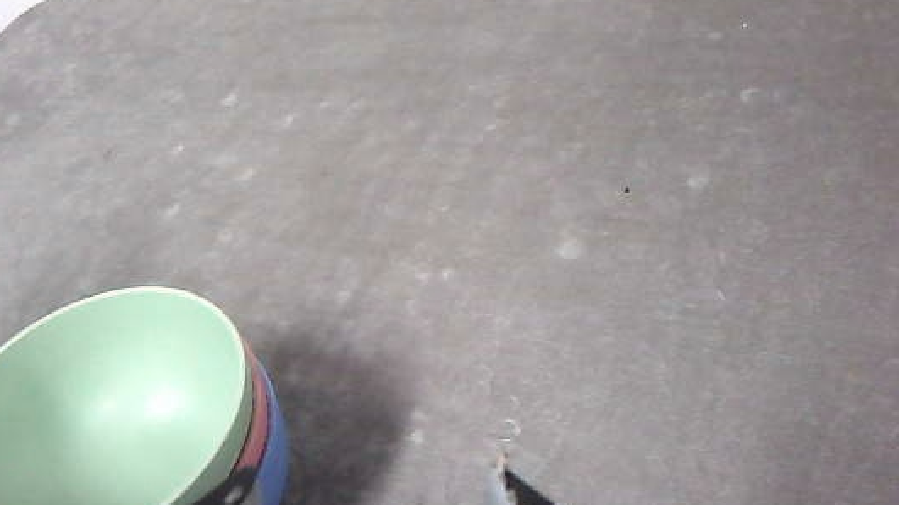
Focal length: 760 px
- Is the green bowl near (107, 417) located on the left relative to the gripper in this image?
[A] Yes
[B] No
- A
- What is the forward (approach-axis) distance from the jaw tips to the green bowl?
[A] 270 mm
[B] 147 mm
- A
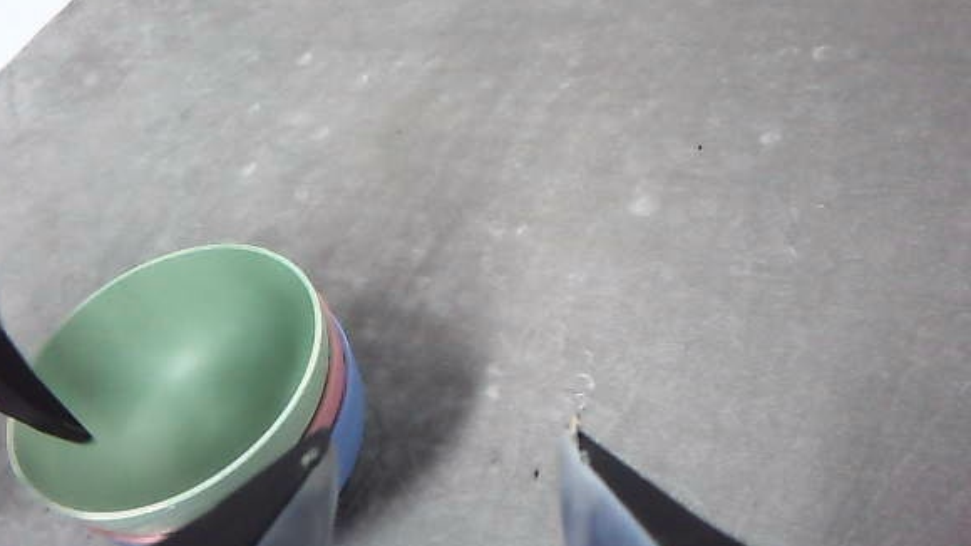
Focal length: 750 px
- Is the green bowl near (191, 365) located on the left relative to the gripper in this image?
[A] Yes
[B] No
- A
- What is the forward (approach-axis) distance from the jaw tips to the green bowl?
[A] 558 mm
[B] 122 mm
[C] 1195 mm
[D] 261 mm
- D
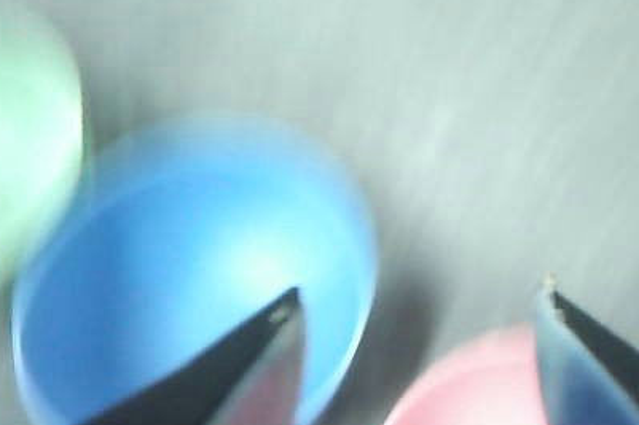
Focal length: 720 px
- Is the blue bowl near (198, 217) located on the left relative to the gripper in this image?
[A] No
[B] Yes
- B
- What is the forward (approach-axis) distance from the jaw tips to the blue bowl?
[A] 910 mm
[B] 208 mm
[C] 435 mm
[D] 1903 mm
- B
